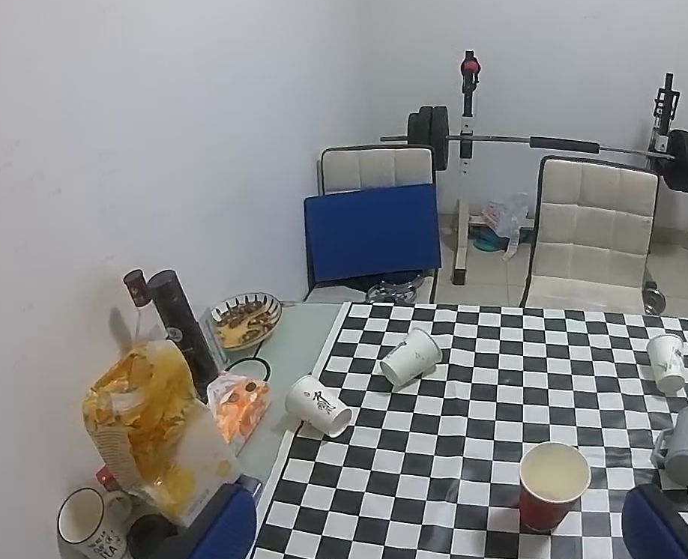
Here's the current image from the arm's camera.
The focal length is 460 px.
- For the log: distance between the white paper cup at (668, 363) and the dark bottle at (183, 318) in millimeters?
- I get 804 mm.
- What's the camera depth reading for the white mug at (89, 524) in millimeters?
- I'd say 536 mm.
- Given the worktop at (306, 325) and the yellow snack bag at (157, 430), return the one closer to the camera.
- The yellow snack bag is closer to the camera.
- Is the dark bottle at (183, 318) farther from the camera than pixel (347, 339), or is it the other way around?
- Farther: pixel (347, 339)
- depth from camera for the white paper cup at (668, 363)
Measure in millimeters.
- The depth is 623 mm.
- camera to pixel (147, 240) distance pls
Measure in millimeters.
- Roughly 801 mm from the viewpoint.
